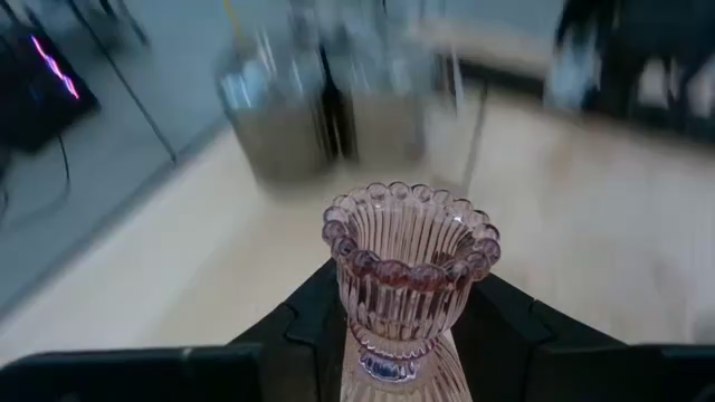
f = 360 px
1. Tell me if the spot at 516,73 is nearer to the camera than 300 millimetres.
No.
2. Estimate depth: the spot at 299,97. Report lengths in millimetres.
~226 millimetres.
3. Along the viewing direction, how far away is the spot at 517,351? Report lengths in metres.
~0.064 metres.
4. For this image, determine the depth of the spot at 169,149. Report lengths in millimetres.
~1823 millimetres.
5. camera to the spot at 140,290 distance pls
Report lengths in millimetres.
~249 millimetres.
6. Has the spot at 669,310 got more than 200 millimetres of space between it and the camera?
Yes.
